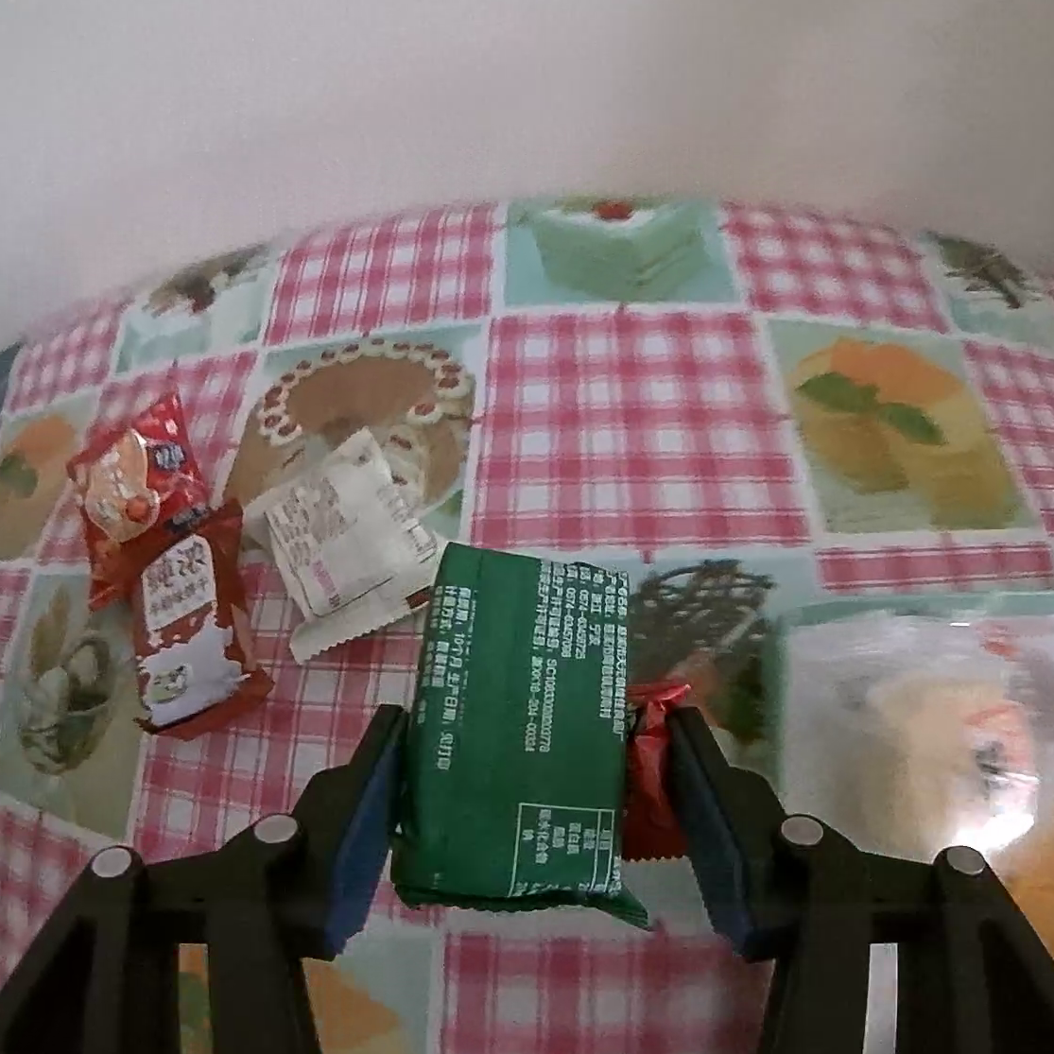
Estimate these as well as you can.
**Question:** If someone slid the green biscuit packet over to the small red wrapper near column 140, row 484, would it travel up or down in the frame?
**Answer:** up

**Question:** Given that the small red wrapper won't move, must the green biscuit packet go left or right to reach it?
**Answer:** left

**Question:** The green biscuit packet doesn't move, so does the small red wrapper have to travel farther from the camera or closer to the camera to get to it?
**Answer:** closer

